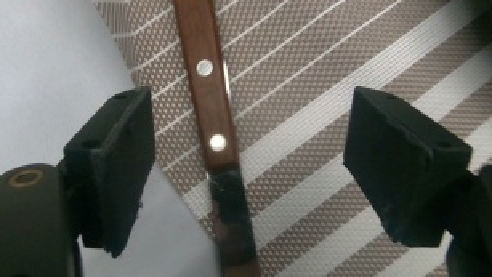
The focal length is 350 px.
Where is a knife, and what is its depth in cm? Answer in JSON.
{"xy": [246, 263], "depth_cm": 12.9}
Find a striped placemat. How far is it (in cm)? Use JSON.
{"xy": [338, 21], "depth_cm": 13.4}
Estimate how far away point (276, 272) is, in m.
0.13
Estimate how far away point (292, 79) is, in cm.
13.4
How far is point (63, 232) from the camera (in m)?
0.06
